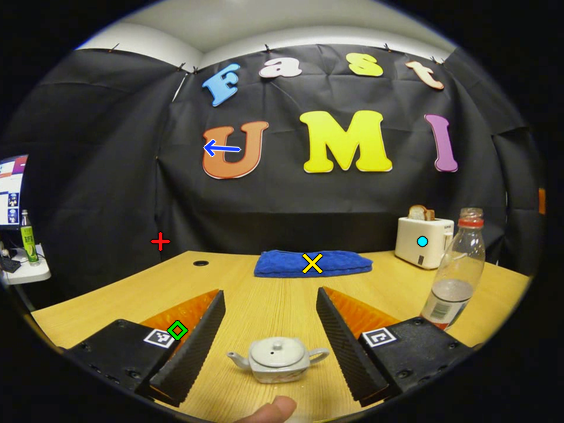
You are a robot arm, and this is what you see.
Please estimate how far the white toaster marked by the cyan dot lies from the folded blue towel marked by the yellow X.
approx. 33.1 cm
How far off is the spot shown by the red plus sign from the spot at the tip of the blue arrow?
approx. 53.6 cm
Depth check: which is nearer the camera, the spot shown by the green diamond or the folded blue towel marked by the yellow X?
the spot shown by the green diamond
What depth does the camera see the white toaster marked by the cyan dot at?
approx. 41.8 cm
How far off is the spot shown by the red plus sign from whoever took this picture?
approx. 73.6 cm
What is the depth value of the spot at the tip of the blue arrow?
approx. 74.2 cm
